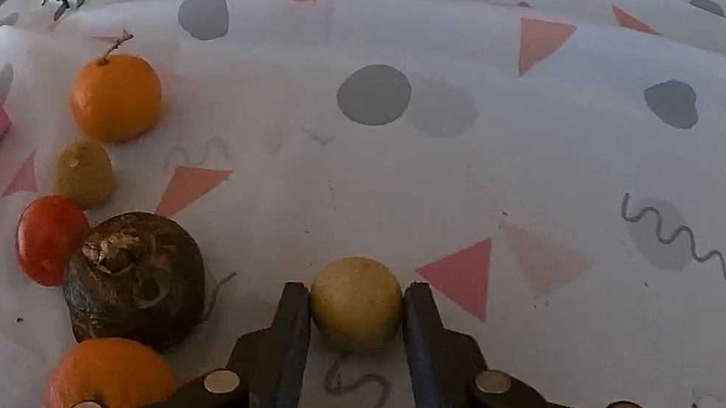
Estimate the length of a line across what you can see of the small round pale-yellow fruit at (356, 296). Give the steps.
Physical size ≈ 2.6 cm
Endpoints: (356, 257), (356, 354)
Size in pixels = 354 - 257 = 97 px
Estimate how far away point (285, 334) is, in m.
0.09
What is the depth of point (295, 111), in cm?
18.0
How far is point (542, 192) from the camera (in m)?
0.15
